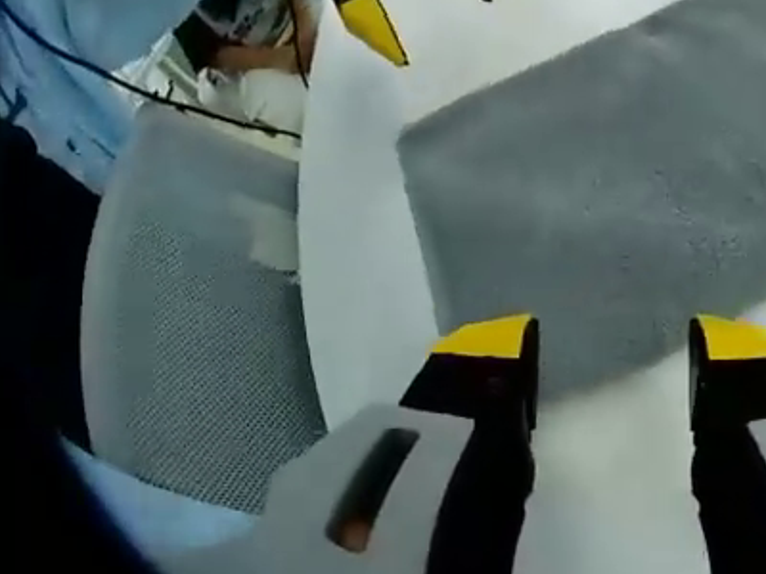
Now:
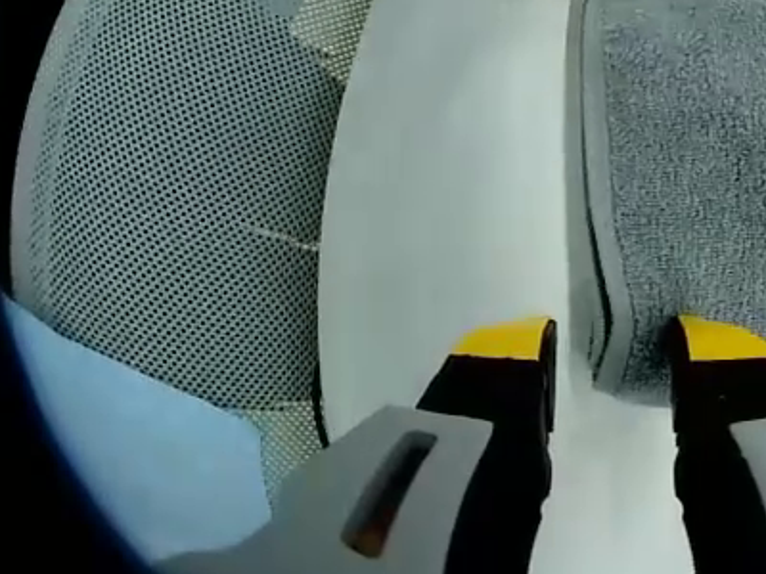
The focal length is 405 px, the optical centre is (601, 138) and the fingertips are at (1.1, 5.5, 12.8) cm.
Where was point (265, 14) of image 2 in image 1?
[229, 250]
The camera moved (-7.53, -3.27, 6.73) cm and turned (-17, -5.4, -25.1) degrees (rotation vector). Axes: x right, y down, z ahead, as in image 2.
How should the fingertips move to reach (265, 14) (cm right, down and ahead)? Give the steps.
Same point in image 1: (229, 250)
Lens distortion: too large to triangulate
Depth ≈ 15.1 cm
Right of the camera ≈ -17.8 cm
Down from the camera ≈ -6.6 cm
From the fingertips = (right, down, depth) - fingertips = (-17.8, -6.6, 15.1) - (1.1, 5.5, 12.8) = (-18.9, -12.1, 2.3) cm
Would the fingertips close on that exact spot? no
